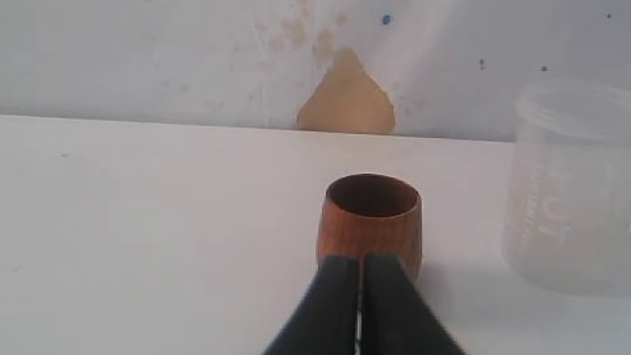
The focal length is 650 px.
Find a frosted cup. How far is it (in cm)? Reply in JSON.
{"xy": [585, 133], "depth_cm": 44.2}
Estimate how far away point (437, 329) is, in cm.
9.0
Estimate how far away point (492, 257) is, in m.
0.529
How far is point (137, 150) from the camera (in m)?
0.683
